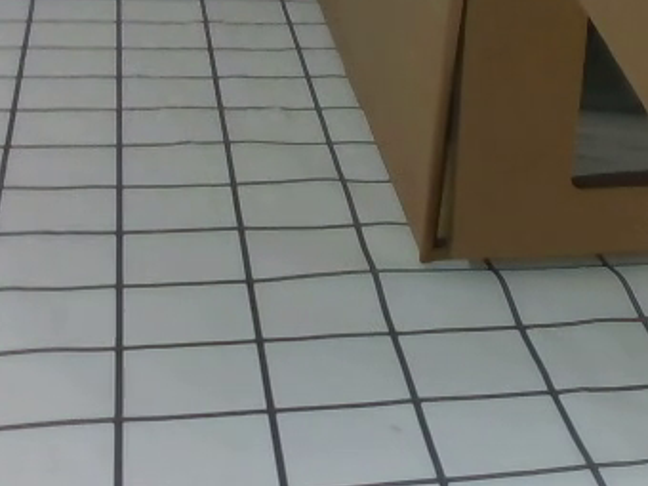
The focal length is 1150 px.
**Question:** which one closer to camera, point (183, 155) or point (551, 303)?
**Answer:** point (551, 303)

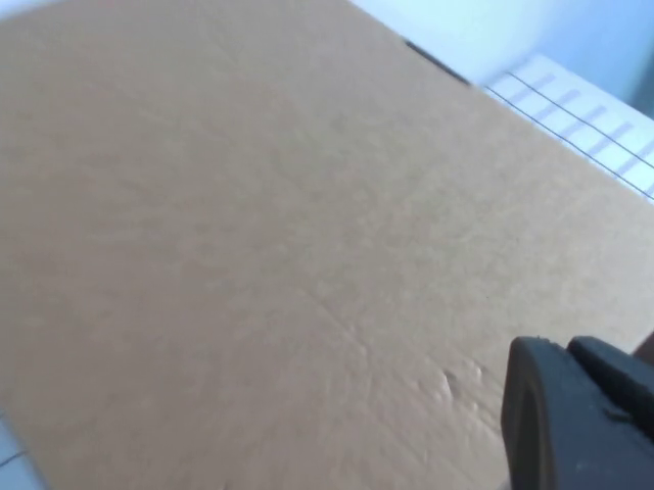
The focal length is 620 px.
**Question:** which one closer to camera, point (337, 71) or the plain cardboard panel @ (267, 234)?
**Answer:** the plain cardboard panel @ (267, 234)

